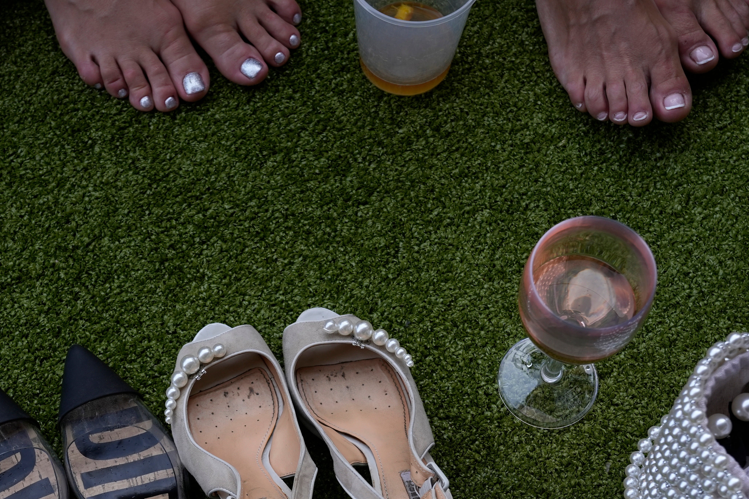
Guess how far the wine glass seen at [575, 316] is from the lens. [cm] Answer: 74.3 cm.
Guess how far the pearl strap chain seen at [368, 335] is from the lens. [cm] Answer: 79.8 cm.
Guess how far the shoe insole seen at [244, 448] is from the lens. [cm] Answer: 82.1 cm.
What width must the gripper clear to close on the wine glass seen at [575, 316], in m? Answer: 0.080 m.
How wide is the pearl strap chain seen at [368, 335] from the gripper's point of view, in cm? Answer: 1.4 cm.
